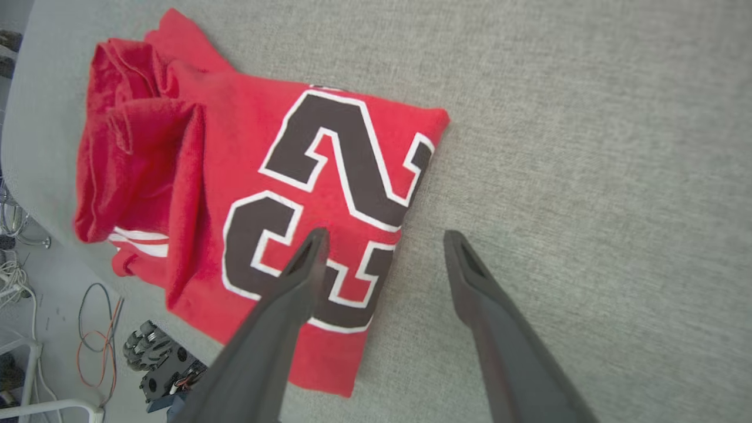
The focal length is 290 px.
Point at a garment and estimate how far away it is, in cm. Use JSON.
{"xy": [233, 159], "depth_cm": 12.8}
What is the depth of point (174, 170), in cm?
15.2
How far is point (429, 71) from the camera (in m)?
0.136
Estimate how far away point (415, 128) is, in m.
0.115
